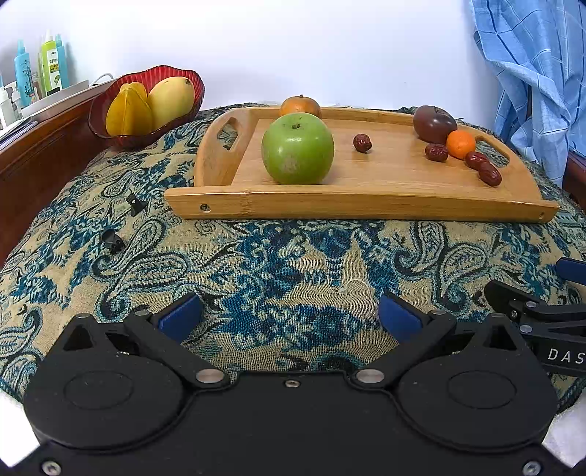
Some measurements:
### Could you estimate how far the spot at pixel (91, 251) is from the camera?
182 mm

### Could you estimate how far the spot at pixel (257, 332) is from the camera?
134 mm

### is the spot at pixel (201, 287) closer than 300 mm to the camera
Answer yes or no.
yes

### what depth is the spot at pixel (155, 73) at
436 mm

